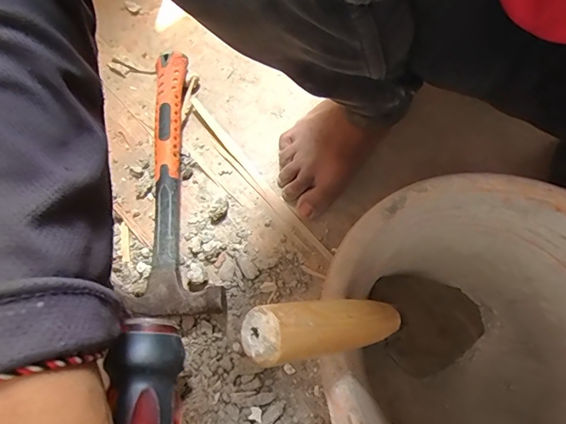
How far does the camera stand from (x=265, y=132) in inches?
20.25

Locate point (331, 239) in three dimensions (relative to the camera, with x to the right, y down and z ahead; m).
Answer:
(0.054, 0.032, 0.479)

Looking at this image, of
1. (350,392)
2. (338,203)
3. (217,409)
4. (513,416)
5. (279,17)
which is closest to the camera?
(279,17)

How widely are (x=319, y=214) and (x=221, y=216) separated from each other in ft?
0.36

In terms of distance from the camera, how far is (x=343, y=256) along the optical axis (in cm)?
30.6

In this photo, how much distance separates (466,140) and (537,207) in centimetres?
20.8

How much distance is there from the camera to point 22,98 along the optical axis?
0.412ft

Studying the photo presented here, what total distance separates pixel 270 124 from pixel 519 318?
1.112 feet

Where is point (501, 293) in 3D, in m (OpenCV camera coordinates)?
(0.214, 0.080, 0.416)

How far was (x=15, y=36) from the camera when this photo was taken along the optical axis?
0.431ft

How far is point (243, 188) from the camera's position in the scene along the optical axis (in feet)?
1.62

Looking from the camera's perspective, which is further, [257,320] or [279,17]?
[257,320]

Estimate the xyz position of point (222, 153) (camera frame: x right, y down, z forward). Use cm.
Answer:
(-7.2, -7.0, 50.6)

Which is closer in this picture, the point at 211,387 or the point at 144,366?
the point at 144,366

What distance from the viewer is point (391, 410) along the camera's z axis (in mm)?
379

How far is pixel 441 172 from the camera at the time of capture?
51.1 centimetres

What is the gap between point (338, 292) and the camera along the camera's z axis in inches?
11.69

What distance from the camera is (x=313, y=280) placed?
18.11 inches

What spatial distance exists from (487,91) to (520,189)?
0.412 feet

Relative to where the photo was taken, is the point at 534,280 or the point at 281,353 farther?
the point at 534,280

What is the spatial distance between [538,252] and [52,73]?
1.198ft

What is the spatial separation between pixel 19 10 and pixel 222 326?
1.193ft

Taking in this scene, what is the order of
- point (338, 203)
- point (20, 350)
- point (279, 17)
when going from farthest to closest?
point (338, 203)
point (279, 17)
point (20, 350)
